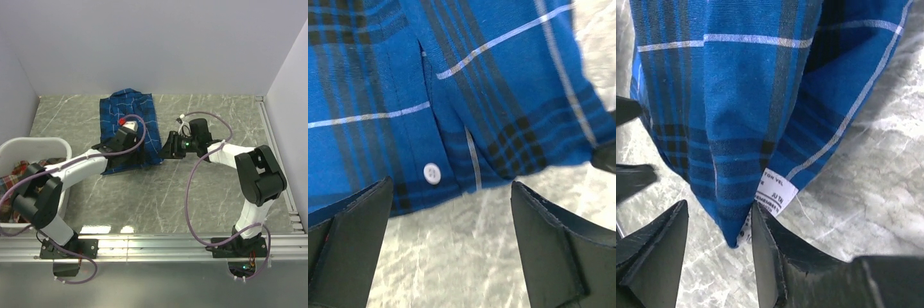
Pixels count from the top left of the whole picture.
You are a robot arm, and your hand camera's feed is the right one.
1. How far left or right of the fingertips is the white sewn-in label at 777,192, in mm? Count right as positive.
33
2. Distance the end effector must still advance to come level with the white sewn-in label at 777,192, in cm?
1.5
